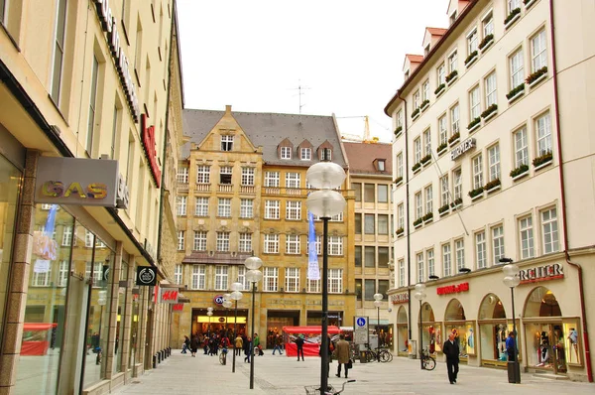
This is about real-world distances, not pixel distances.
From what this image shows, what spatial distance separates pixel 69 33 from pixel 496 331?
83.7 feet

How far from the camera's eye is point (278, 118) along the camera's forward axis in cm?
7506

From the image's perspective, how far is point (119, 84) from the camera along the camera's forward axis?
16.0 meters

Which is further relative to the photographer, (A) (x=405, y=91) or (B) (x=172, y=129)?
(A) (x=405, y=91)

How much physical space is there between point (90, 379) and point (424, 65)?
31.9 meters

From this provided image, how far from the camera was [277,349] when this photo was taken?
5784cm

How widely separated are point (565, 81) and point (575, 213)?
5022mm

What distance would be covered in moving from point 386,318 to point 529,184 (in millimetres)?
43176

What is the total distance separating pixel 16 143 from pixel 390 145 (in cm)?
7091

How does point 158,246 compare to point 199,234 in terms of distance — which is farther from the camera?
point 199,234

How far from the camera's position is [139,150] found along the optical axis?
20.6 metres

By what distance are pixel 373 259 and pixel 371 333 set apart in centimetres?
2896

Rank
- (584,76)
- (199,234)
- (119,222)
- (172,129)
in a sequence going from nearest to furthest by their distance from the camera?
(119,222) → (584,76) → (172,129) → (199,234)

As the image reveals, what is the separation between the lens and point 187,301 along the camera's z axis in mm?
49406

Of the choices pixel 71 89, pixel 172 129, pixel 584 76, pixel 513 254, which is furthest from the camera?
pixel 172 129

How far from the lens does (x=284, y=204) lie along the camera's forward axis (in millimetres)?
66812

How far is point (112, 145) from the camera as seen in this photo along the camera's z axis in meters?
16.2

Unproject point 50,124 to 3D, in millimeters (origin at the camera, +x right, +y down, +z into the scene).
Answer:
(-3355, -988, 9062)

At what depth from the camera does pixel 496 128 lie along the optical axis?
3120 cm

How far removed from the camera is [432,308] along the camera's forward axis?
39.0 metres

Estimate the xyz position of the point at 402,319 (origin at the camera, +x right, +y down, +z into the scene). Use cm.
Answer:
(715, 830, 4569)

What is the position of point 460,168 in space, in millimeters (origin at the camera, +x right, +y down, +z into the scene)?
(8779, -1574, 35969)
